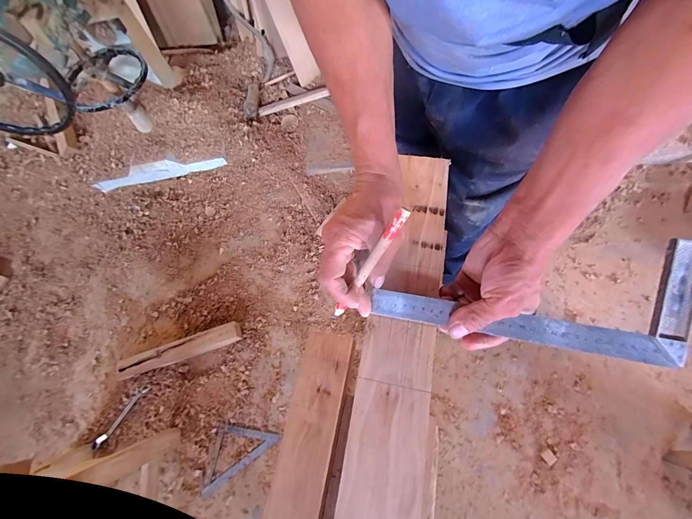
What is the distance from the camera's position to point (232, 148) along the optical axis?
1.348 metres

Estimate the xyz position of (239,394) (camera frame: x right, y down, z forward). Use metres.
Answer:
(-0.364, 0.462, 1.004)

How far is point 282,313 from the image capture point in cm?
111.3

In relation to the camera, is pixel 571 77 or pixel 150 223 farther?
pixel 150 223

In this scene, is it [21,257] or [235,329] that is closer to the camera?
[235,329]

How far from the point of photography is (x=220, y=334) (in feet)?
3.386

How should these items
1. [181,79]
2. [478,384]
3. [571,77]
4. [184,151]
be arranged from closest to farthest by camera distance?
1. [571,77]
2. [478,384]
3. [184,151]
4. [181,79]

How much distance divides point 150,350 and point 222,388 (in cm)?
29.5

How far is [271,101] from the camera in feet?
4.849

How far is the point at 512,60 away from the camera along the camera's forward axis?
34.5cm

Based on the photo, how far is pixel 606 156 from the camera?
0.245m

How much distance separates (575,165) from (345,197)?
1035mm

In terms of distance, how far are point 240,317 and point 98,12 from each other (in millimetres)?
1167

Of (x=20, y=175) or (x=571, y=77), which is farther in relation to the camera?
(x=20, y=175)

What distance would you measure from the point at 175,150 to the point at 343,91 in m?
1.287

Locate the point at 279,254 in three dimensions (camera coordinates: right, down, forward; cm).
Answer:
(-27.4, -2.0, 121.0)

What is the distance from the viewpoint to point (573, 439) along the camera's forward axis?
2.962ft

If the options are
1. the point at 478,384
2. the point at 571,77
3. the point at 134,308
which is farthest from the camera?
the point at 134,308

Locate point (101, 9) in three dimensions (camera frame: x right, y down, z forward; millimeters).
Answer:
(-846, -862, 1013)

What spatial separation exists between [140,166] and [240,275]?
2.127 ft

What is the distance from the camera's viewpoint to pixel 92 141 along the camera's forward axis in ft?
4.482

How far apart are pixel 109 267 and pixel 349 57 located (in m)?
1.401

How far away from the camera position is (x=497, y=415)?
0.940m
